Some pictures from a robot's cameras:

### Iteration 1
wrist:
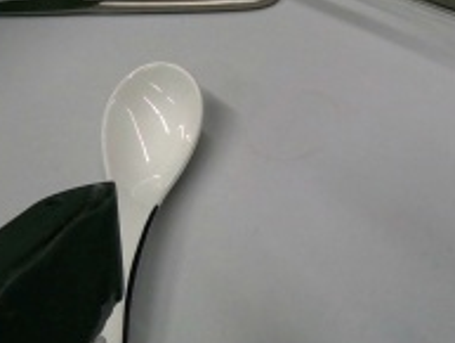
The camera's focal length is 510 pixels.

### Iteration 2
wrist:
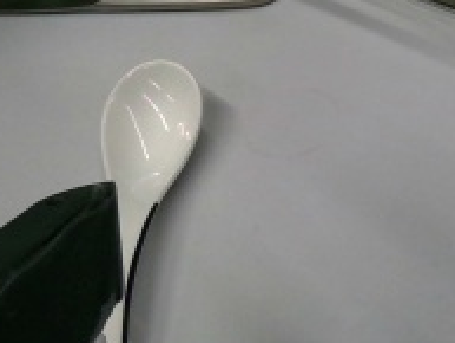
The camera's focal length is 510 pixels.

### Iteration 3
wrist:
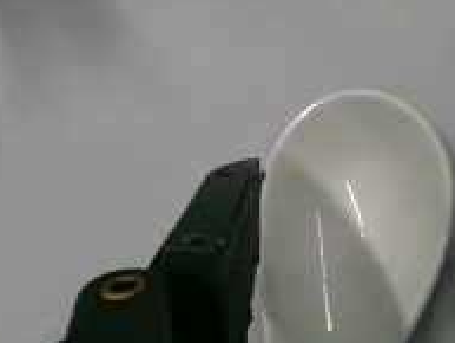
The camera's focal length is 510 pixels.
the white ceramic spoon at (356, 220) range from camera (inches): 4.2
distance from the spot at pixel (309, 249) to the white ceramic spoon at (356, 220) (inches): 0.6
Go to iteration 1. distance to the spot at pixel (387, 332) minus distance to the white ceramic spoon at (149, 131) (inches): -2.7
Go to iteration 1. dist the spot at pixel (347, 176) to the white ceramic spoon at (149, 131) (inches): 3.1
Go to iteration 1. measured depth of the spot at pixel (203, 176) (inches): 8.0
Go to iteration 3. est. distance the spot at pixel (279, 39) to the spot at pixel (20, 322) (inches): 4.2
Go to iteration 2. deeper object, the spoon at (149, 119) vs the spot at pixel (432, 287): spoon at (149, 119)
